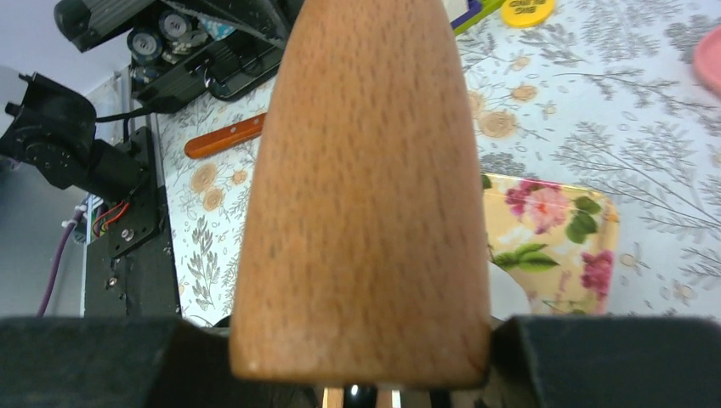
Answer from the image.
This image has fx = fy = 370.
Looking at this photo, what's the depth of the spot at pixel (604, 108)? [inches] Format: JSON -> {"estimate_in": 11.5}
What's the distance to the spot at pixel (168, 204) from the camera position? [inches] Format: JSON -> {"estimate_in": 17.3}
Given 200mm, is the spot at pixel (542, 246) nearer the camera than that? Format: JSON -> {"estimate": false}
